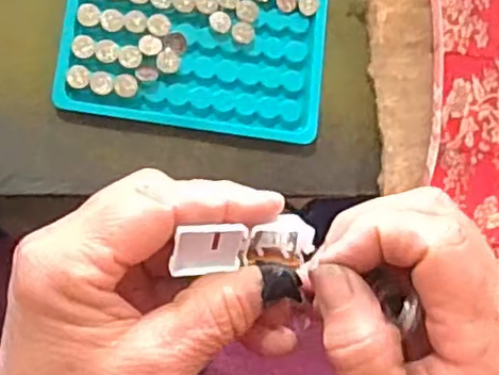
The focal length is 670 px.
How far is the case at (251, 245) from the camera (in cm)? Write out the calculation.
Opposite edges: (170, 254), (315, 244)
Actual size ≈ 5.4 cm
Size in pixels = √((315 - 170)² + (254 - 244)²) = 145 px
Depth = focal length · actual size / size in pixels = 670 · 5.4 / 145 = 25.0 cm
